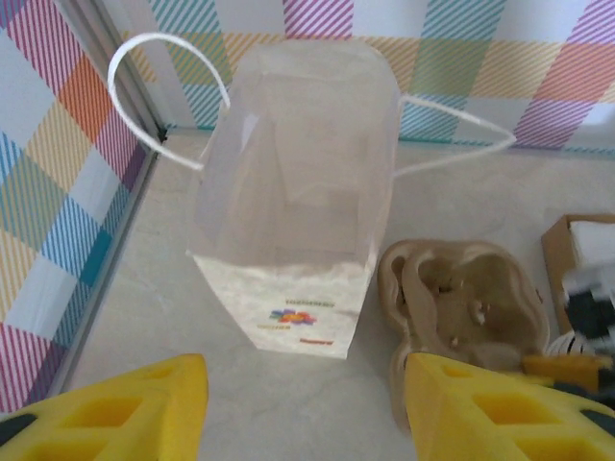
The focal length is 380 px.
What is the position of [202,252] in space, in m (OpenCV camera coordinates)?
(-0.061, 0.013, 0.232)

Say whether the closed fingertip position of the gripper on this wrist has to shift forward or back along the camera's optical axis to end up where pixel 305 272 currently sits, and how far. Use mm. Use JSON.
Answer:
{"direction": "forward", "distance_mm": 133}

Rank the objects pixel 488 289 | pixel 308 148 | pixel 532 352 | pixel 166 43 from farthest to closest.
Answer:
pixel 166 43
pixel 308 148
pixel 488 289
pixel 532 352

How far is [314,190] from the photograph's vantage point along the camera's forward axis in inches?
21.17

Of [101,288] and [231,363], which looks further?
[101,288]

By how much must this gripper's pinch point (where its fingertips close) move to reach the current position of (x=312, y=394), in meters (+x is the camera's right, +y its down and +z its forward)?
(0.012, 0.153, 0.342)

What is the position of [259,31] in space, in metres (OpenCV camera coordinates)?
(-0.056, -0.267, 0.500)

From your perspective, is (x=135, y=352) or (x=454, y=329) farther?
(x=135, y=352)

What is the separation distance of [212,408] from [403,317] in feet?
0.792

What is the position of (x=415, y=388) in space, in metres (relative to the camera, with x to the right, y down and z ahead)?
(0.026, 0.035, 0.085)

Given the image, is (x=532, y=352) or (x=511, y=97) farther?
(x=511, y=97)

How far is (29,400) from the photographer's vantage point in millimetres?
465

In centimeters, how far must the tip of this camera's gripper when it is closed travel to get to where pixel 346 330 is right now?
24.8

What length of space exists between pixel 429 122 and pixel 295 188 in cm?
24.6

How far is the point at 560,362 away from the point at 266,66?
1.048 feet

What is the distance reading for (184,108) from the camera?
2.085 feet

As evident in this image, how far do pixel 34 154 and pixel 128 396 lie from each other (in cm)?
48.4

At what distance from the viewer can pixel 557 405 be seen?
0.212 ft

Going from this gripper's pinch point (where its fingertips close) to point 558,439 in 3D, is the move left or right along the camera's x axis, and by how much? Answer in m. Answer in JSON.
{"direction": "right", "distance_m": 0.038}

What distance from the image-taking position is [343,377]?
442mm

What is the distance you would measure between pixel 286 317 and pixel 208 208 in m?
0.117

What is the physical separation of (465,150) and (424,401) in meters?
0.605

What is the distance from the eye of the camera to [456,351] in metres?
0.293

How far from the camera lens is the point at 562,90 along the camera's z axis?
51.8 centimetres

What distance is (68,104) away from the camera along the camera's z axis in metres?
0.489

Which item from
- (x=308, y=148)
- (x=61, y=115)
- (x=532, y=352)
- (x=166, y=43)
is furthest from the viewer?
(x=166, y=43)

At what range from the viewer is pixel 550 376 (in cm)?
23.8
